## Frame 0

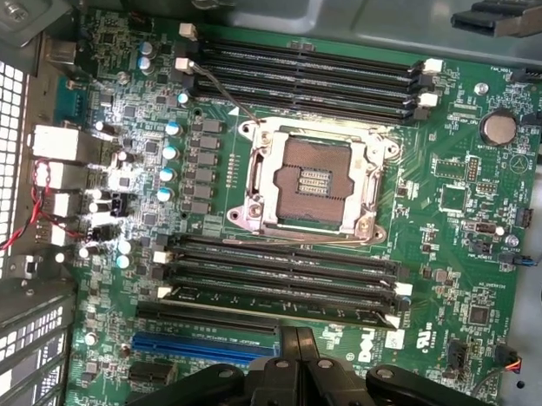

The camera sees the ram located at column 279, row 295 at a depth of 21.9 cm.
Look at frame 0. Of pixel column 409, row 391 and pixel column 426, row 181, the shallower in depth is pixel column 409, row 391.
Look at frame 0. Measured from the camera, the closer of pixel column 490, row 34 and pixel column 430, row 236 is pixel column 490, row 34.
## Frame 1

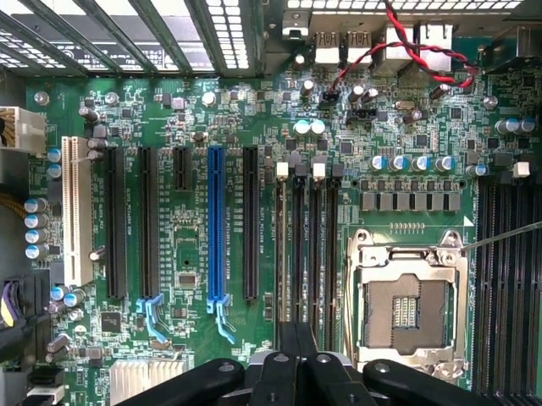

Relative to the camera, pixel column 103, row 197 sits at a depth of 20.3 cm.
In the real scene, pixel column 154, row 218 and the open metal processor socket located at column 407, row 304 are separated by 16.5 cm, point to point.
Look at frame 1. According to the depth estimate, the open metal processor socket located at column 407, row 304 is 20.6 cm from the camera.
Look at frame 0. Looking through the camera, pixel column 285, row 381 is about 9.4 cm away.
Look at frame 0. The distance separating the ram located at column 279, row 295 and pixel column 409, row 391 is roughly 13.4 cm.
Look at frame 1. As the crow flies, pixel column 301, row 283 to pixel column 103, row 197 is 13.2 cm.
